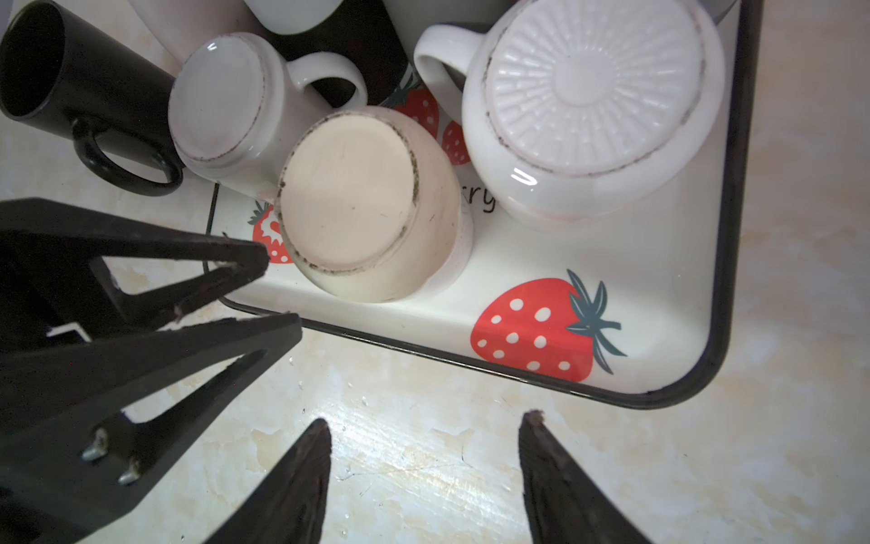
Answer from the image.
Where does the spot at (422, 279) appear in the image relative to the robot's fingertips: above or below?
above

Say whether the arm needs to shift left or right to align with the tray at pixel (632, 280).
right

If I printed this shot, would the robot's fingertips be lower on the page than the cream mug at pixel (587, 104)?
yes

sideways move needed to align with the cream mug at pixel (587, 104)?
right by 6.2 centimetres

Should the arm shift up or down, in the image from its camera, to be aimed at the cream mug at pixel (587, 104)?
up

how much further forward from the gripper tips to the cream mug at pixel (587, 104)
6.1 centimetres

